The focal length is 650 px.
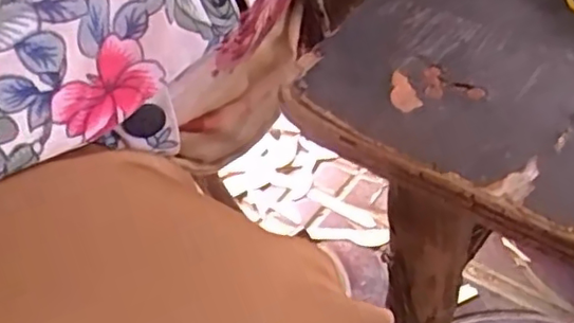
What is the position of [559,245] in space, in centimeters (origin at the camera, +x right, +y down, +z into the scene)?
(8.1, 2.5, 18.4)

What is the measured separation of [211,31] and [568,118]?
12.5cm

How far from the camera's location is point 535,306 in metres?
0.619

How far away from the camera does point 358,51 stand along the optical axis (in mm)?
246

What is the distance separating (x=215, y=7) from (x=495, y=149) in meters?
0.105

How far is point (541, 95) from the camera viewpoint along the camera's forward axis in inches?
8.79

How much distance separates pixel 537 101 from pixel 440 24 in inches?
2.06

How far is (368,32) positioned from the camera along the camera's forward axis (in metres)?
0.255

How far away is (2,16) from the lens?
0.172 m

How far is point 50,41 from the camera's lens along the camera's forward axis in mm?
182

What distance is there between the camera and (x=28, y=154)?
0.612ft

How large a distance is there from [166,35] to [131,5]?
0.55 inches

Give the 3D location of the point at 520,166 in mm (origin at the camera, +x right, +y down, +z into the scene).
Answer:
(74, 2, 200)

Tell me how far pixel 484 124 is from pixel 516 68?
3.2 centimetres

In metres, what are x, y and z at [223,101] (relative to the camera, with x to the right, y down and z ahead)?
(-0.028, -0.027, 0.308)

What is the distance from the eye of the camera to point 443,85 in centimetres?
23.0

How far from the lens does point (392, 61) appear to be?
9.50 inches
